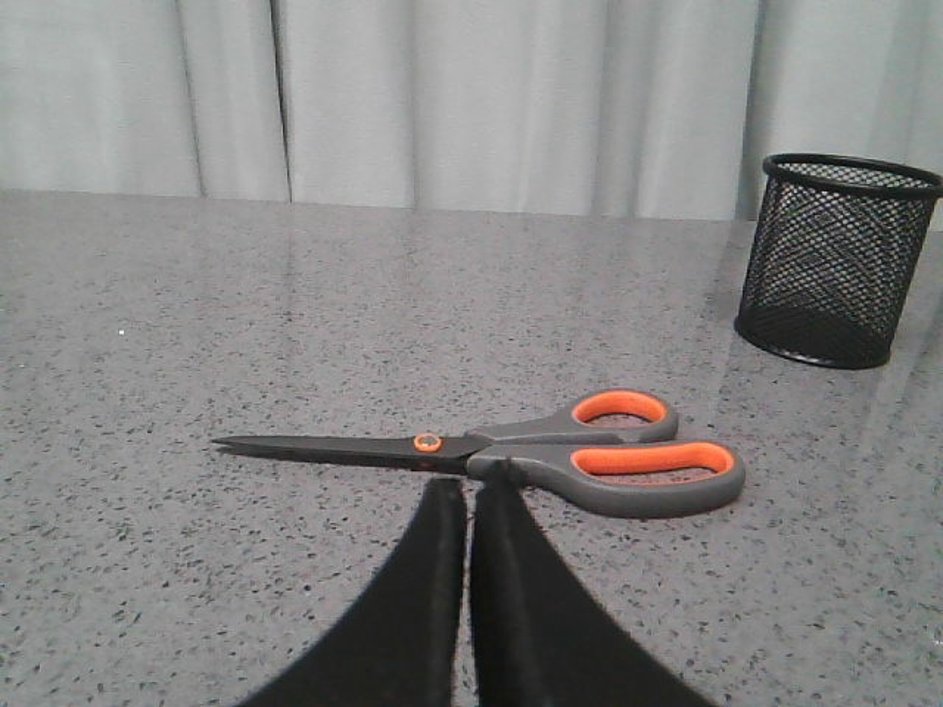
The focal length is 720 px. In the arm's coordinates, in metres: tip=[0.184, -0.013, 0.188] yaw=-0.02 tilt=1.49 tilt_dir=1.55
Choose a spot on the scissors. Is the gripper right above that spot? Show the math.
Scissors: pixel (590, 454)
Spot straight below the gripper: below the image
Error right in the image ~ 0.051 m
Error up in the image ~ 0.138 m
Image right, in the arm's axes = (cos(yaw), sin(yaw)) = (cos(-0.02), sin(-0.02)) = (1.000, -0.020)
Image up, in the arm's axes = (-sin(yaw), cos(yaw)) = (0.020, 1.000)
Move = error right * image right + error up * image up = 0.051 * (1.000, -0.020) + 0.138 * (0.020, 1.000) = (0.054, 0.137) m
New position = tip + move = (0.184, -0.013) + (0.054, 0.137) = (0.238, 0.124) m
Distance to move = sqrt(0.054**2 + 0.137**2) = 0.147 m
Lined up (within 0.02 m)? 0.147 >= 0.02, so no
